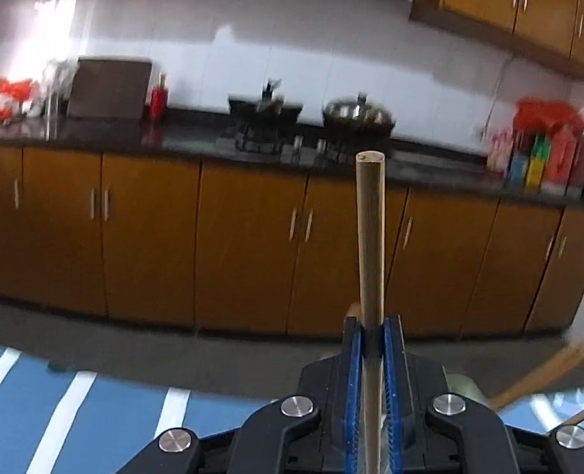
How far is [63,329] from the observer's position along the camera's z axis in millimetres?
1463

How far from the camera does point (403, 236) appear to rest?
149.4cm

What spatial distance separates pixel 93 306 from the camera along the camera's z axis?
150.0 cm

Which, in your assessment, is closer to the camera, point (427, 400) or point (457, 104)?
point (427, 400)

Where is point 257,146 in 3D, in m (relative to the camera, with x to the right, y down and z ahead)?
(-0.135, -0.339, 1.481)

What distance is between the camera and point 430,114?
1885 mm

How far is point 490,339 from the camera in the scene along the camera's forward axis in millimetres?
1784

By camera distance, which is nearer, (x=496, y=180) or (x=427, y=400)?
(x=427, y=400)

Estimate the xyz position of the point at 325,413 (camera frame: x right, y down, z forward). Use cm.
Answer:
(0.6, 3.6, 7.6)

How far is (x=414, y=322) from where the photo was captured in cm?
164.9

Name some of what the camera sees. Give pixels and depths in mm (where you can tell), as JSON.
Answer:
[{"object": "blue striped tablecloth", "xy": [21, 454]}, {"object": "wooden chopstick", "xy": [371, 236], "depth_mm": 99}]

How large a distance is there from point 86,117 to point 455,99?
1877mm

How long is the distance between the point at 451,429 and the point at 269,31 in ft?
6.317

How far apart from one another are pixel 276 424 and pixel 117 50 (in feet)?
6.740

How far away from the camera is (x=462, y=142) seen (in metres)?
1.944

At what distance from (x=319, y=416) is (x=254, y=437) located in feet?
0.047

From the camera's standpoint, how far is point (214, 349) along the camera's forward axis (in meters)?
1.549

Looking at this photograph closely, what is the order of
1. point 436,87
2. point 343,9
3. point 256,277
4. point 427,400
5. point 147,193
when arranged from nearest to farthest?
point 427,400 → point 147,193 → point 256,277 → point 343,9 → point 436,87
